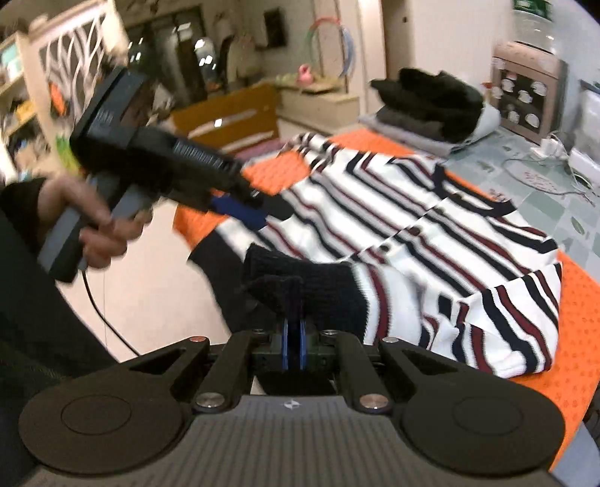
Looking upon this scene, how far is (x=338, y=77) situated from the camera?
108.05 inches

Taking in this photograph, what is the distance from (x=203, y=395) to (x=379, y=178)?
54.2cm

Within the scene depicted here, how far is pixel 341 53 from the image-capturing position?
2.520 metres

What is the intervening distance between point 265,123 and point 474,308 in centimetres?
104.8

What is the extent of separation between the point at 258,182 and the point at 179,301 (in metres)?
1.051

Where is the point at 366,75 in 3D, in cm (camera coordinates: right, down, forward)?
(77.2, -189.3, 246.0)

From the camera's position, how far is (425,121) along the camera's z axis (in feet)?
1.913

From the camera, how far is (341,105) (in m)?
2.693

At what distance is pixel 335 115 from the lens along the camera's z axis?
2.756 metres

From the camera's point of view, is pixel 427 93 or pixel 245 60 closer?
pixel 427 93

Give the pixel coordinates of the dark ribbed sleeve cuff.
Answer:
[300,289]

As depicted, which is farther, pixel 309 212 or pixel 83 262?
pixel 309 212

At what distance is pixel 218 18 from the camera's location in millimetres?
3664

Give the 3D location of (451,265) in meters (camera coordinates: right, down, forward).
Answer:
(0.225, 0.018, 0.353)

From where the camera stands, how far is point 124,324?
132.5cm

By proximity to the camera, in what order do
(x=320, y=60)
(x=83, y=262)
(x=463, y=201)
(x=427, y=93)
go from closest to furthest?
(x=83, y=262) < (x=463, y=201) < (x=427, y=93) < (x=320, y=60)

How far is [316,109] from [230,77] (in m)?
2.245

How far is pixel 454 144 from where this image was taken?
0.569 meters
